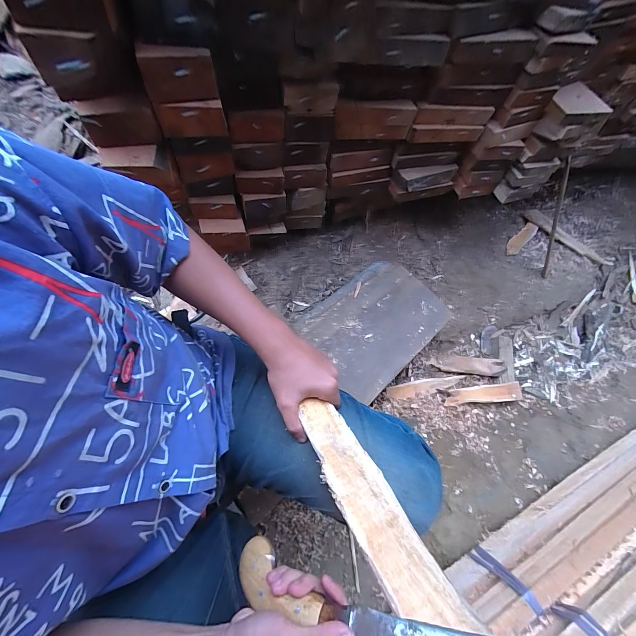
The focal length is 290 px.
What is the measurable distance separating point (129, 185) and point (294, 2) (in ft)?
1.434

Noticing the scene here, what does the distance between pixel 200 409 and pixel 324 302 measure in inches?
26.33

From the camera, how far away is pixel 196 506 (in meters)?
0.314

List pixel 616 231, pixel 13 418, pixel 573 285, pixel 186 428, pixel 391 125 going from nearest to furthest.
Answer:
pixel 13 418 < pixel 186 428 < pixel 391 125 < pixel 573 285 < pixel 616 231

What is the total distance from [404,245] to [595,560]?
3.121 feet

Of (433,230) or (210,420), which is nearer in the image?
(210,420)

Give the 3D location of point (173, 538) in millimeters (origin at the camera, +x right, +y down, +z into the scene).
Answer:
(-158, 239, 316)

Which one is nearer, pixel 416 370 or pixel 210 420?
pixel 210 420

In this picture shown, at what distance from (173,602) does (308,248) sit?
0.941m

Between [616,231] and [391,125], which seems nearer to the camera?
[391,125]

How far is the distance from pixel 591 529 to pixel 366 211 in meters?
1.012

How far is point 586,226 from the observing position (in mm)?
1236

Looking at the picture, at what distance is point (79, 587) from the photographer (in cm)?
24.7

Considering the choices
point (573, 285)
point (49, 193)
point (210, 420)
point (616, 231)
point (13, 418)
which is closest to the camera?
point (13, 418)

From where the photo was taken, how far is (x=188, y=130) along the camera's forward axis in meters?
0.589

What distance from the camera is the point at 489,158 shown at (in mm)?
808

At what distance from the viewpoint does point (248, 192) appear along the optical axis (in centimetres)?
79.9

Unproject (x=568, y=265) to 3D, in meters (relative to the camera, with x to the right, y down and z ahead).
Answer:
(0.989, -0.208, 1.147)

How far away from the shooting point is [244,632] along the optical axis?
9.61 inches

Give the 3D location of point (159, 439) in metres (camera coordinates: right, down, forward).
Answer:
(-0.152, 0.117, 0.279)

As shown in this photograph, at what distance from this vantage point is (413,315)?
90.5cm

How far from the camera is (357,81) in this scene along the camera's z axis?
62.2 cm

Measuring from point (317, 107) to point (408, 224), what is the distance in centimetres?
59.3
